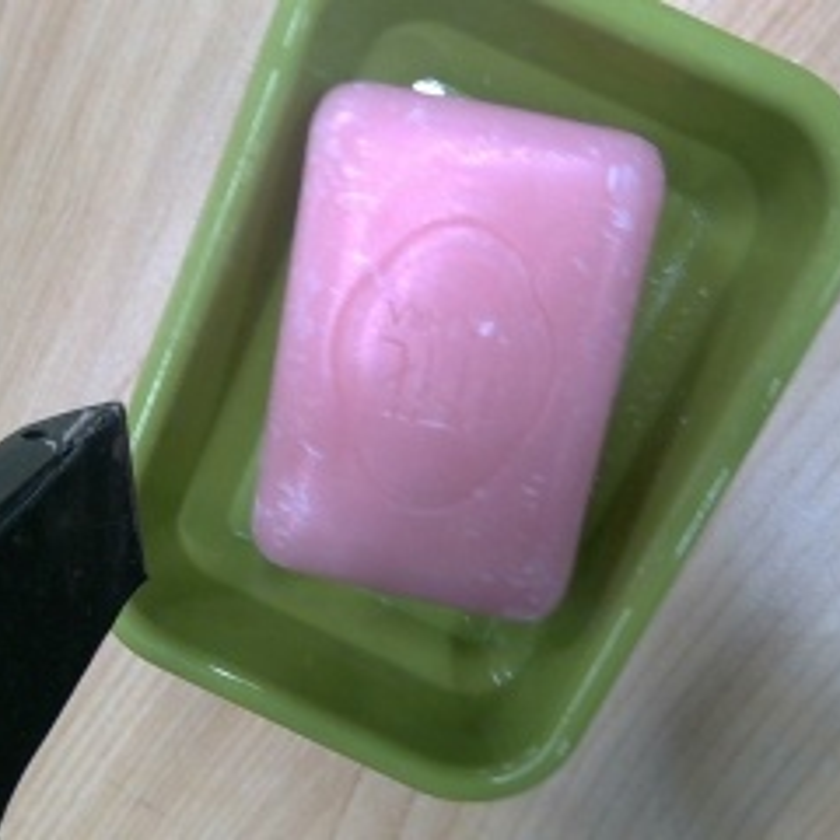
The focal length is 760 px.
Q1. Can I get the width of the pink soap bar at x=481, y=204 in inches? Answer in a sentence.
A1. The pink soap bar at x=481, y=204 measures 1.9 inches across.

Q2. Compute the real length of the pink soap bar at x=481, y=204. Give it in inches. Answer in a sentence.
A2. The real-world length of the pink soap bar at x=481, y=204 comes to approximately 2.9 inches.

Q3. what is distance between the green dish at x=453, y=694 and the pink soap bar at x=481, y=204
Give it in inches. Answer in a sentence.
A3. The distance of the green dish at x=453, y=694 from the pink soap bar at x=481, y=204 is about 3.6 inches.

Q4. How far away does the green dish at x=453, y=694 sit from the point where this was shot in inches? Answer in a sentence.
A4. In this image, the depth of the green dish at x=453, y=694 is roughly 5.7 inches.

